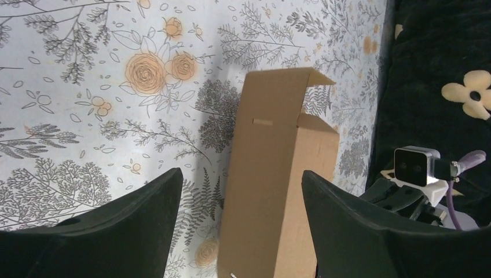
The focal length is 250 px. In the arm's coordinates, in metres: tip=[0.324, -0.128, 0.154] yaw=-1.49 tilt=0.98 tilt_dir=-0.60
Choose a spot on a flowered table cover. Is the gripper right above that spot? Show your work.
Flowered table cover: at (123, 70)
Going straight down, the gripper lands at: (147, 142)
Gap right in the picture: about -0.019 m
Gap up in the picture: about 0.069 m
Picture right, in the arm's axes = (cos(yaw), sin(yaw)) = (cos(-1.49), sin(-1.49)) = (0.081, -0.997)
Picture up, in the arm's axes = (-sin(yaw), cos(yaw)) = (0.997, 0.081)
Move = gap right * picture right + gap up * picture up = -0.019 * (0.081, -0.997) + 0.069 * (0.997, 0.081) = (0.067, 0.025) m
New position = tip + move = (0.324, -0.128) + (0.067, 0.025) = (0.391, -0.103) m
Distance to move = sqrt(0.067^2 + 0.025^2) = 0.072 m
Lined up (within 0.02 m)? 0.072 >= 0.02, so no
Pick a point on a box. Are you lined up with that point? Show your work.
Box: at (285, 143)
Going straight down, the gripper lands at: (147, 142)
Gap right in the picture: about 0.080 m
Gap up in the picture: about 0.004 m
Picture right, in the arm's axes = (cos(yaw), sin(yaw)) = (cos(-1.49), sin(-1.49)) = (0.081, -0.997)
Picture up, in the arm's axes = (-sin(yaw), cos(yaw)) = (0.997, 0.081)
Move = gap right * picture right + gap up * picture up = 0.080 * (0.081, -0.997) + 0.004 * (0.997, 0.081) = (0.010, -0.079) m
New position = tip + move = (0.324, -0.128) + (0.010, -0.079) = (0.334, -0.207) m
Distance to move = sqrt(0.010^2 + (-0.079)^2) = 0.080 m
Lined up (within 0.02 m)? 0.080 >= 0.02, so no
